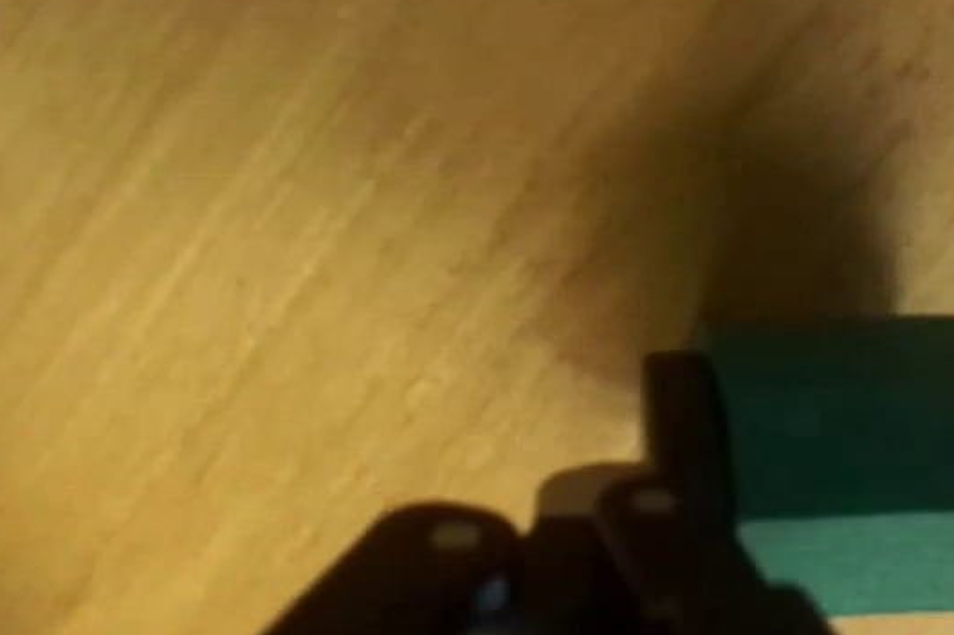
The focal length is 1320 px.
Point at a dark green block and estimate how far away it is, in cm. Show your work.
Location: (879, 442)
Edges: (865, 320), (876, 612)
Size in pixels = sqrt((876 - 865)^2 + (612 - 320)^2) = 292 px
Actual size: about 3.6 cm
Distance = focal length * actual size / size in pixels = 1320 * 3.6 / 292 = 16.3 cm
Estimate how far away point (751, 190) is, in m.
0.175
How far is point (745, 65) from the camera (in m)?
0.165
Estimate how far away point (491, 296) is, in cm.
17.4
